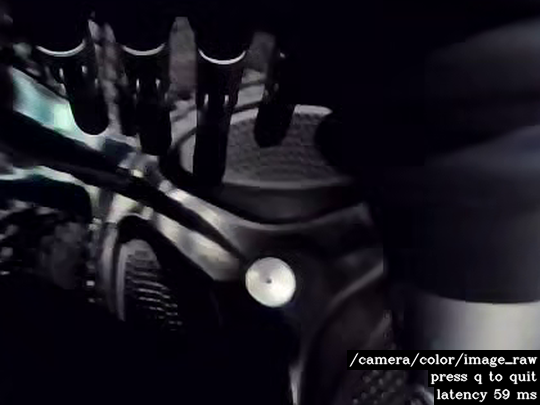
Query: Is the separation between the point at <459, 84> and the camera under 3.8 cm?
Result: No
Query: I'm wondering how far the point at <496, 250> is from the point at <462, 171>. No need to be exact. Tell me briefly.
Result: distance from the point at <462, 171> to the point at <496, 250> is roughly 2 cm
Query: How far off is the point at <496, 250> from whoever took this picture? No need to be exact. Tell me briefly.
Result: In this image, the depth of the point at <496, 250> is roughly 8 cm.
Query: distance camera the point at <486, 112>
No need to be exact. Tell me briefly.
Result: The point at <486, 112> has a depth from the camera of 7 cm.
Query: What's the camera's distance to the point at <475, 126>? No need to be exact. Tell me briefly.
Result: The point at <475, 126> sits 7 cm from the camera.
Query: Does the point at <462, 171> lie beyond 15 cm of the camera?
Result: No
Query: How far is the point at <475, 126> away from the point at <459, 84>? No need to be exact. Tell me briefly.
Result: The real-world distance between the point at <475, 126> and the point at <459, 84> is approximately 1 cm.
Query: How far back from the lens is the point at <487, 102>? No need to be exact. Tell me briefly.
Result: The range from the camera to the point at <487, 102> is 7 cm.
